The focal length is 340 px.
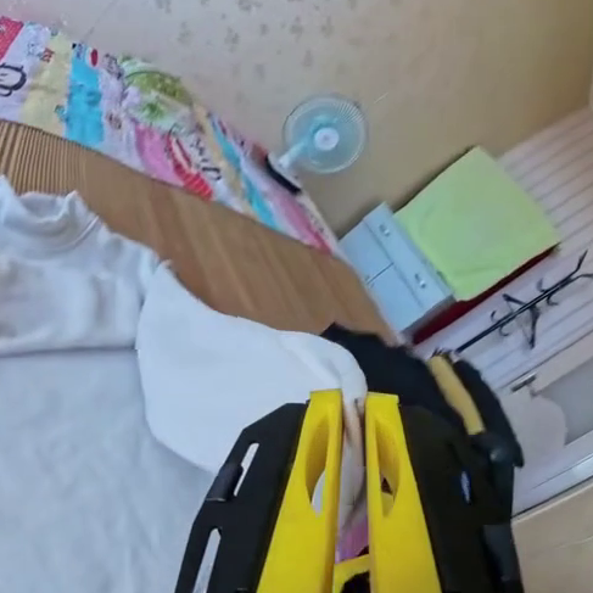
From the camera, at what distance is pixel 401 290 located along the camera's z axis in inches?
81.83

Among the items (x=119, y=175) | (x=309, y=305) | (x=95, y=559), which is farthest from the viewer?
(x=309, y=305)

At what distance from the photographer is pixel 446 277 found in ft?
6.861

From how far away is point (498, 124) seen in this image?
2.003 metres

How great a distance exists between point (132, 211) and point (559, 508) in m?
1.887

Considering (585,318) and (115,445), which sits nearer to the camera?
(115,445)

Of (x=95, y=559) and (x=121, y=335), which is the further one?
(x=121, y=335)

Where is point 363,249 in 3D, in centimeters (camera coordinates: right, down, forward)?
(42.9, -32.2, 227.4)

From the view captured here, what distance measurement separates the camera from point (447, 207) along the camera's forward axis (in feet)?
7.065

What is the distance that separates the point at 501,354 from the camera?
198.5 cm

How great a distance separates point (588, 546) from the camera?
0.686 metres

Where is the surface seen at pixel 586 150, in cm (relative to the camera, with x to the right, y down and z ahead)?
(199.6, -126.7, 191.0)

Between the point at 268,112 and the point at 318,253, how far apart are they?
75.8cm

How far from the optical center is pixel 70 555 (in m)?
0.179

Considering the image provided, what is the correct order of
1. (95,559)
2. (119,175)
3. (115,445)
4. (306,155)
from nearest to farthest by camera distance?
(95,559)
(115,445)
(119,175)
(306,155)

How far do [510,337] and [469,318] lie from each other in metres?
0.313

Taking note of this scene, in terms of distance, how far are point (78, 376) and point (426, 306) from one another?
76.09 inches

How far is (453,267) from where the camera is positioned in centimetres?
207.6

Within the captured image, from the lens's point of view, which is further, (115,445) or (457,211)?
(457,211)

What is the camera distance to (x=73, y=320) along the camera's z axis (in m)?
0.325

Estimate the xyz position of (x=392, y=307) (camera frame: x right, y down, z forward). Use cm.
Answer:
(58.7, 5.5, 208.2)

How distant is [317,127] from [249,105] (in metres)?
0.305

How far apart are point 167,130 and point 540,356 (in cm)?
227.8
